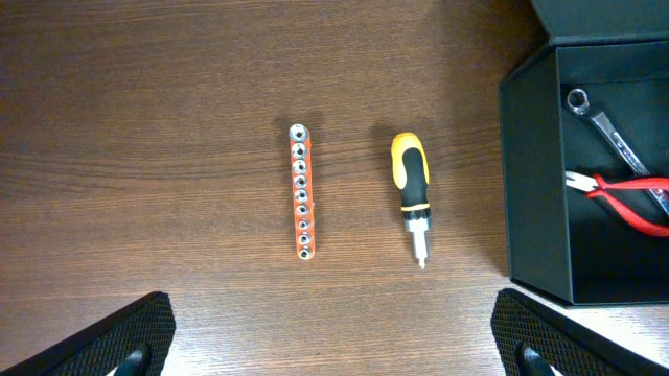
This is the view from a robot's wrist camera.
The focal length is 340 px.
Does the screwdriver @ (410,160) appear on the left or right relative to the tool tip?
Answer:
right
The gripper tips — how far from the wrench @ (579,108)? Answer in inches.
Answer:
12.5
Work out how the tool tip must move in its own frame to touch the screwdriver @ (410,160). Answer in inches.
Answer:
2.5 to the right / 1.2 down / 7.6 forward
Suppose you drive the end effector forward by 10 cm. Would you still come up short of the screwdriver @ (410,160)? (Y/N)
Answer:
Y
